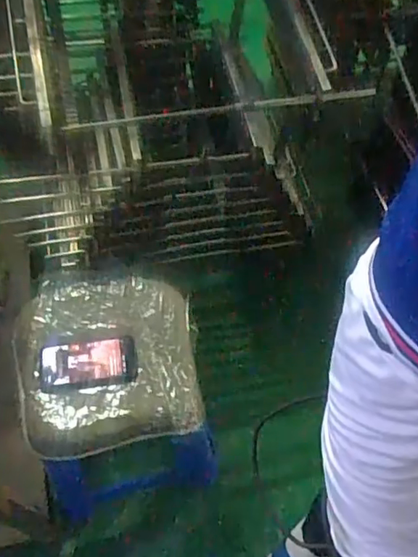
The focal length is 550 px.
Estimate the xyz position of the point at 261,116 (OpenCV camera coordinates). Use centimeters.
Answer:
(10.0, -30.7, 105.3)

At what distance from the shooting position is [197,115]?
1.011 meters

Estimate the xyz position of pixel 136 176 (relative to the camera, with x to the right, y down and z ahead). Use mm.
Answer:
(-147, -206, 1113)

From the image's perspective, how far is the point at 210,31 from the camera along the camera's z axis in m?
1.372

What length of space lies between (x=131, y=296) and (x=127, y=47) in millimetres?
812

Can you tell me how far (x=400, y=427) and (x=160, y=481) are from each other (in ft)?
3.275

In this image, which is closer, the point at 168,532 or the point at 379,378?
the point at 379,378

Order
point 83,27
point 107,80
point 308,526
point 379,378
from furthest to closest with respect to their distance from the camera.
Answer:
point 83,27 → point 107,80 → point 308,526 → point 379,378

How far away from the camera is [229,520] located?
1180mm

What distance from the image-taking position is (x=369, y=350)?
11.16 inches

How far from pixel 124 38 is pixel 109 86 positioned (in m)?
0.262

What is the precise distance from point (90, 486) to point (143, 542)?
0.540ft

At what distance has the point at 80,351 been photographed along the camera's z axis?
94.5cm

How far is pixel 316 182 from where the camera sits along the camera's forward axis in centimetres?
127.2

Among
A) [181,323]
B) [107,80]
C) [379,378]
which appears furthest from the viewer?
[107,80]

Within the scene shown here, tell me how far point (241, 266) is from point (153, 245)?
25.5cm

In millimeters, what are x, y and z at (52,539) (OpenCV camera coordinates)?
(-329, 549, 1131)

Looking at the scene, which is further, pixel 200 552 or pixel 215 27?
pixel 215 27

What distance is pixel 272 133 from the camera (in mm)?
1104

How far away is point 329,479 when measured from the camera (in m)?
0.366

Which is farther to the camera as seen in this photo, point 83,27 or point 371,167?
point 83,27

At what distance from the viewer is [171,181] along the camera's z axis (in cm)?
114.1

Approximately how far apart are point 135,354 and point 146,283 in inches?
5.54
